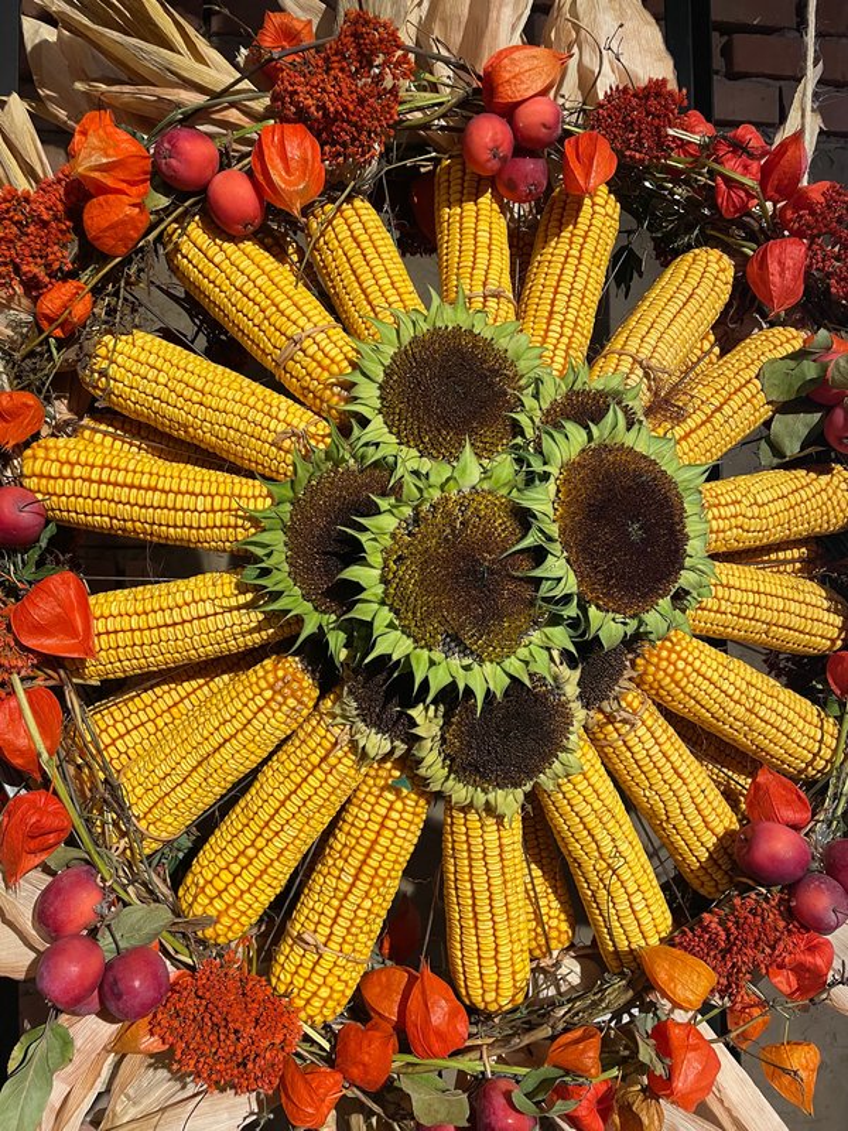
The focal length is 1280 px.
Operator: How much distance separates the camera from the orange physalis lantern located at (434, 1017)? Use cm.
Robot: 72.2cm or so.
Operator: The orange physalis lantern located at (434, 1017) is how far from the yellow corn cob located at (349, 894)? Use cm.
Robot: About 8.3cm.
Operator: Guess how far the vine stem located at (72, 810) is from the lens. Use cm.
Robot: 72.8cm or so.
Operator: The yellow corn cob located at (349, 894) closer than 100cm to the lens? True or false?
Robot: True
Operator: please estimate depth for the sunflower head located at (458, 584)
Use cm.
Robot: It's 67.9cm away.
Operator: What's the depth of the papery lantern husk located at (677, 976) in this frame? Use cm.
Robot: Somewhere near 73.0cm.
